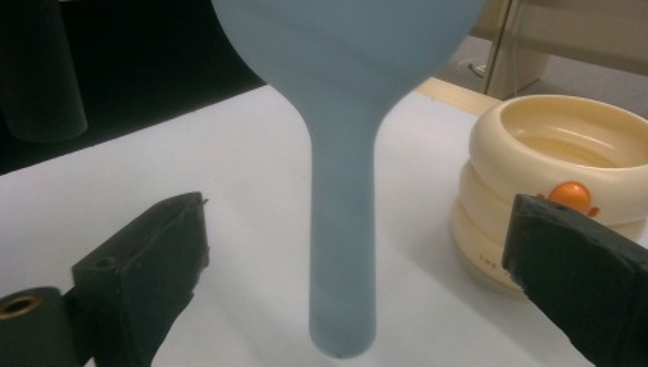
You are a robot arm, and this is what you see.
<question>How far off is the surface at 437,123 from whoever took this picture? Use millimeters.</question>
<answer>around 382mm</answer>
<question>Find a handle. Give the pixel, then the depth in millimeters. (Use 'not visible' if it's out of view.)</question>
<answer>344,253, 123mm</answer>
